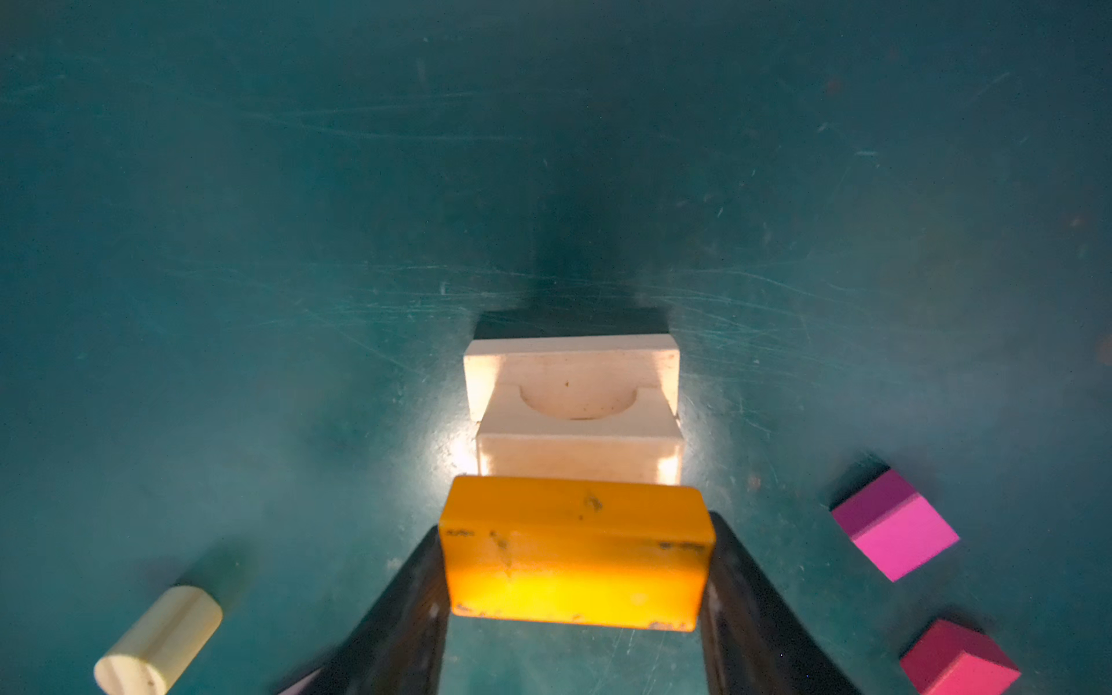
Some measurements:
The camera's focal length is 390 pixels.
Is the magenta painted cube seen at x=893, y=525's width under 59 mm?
yes

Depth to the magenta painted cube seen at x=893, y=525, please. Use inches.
Close to 5.9 in.

